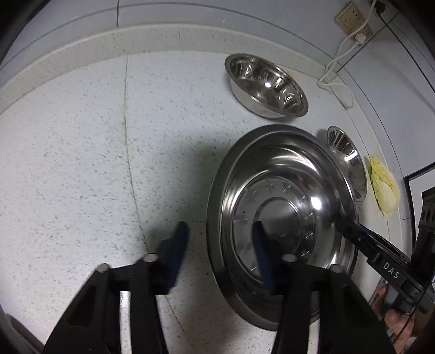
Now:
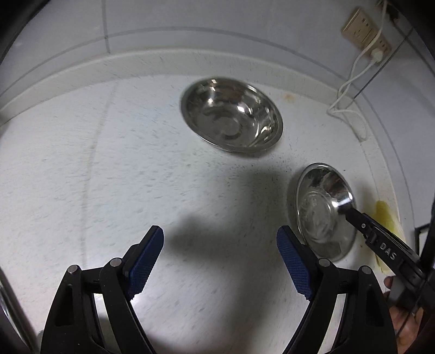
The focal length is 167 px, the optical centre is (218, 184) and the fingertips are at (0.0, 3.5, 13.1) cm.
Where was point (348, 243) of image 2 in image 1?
[363, 188]
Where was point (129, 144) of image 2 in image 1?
[173, 115]
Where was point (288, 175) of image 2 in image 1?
[313, 137]
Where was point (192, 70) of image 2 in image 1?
[208, 46]
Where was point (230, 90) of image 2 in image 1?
[260, 67]
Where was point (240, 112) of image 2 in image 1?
[266, 87]
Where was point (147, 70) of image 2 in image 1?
[160, 46]
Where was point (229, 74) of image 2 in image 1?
[241, 51]
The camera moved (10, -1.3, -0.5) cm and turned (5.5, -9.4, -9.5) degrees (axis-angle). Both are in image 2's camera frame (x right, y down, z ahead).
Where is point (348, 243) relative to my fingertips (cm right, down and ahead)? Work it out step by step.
In image 1: (363, 188)
Lens distortion: too large to triangulate
Depth: about 16.9 cm
Right of the camera: about 18.2 cm
Down from the camera: about 8.2 cm
Offset = (right, down, depth) - fingertips = (18.2, 8.2, 16.9) - (0.0, 3.5, 13.1) = (18.2, 4.7, 3.8) cm
Would closing now pinch that exact spot? no
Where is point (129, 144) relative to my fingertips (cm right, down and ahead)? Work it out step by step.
In image 1: (173, 115)
Lens distortion: too large to triangulate
Depth: about 18.1 cm
Right of the camera: about -10.9 cm
Down from the camera: about -4.9 cm
Offset = (right, down, depth) - fingertips = (-10.9, -4.9, 18.1) - (0.0, 3.5, 13.1) = (-10.9, -8.4, 5.0) cm
Would closing now pinch that exact spot? no
